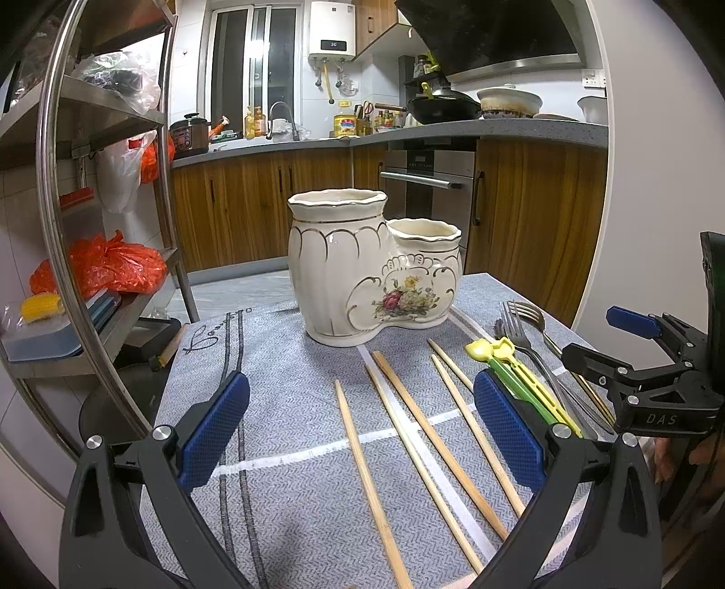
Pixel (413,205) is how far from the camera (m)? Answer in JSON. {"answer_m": 1.008}
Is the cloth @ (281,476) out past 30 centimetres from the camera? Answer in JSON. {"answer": false}
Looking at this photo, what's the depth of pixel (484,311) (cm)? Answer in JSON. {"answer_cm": 31.3}
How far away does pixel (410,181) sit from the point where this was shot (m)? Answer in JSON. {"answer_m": 0.993}
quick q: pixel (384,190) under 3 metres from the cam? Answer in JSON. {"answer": true}
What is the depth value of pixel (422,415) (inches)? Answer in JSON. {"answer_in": 7.3}
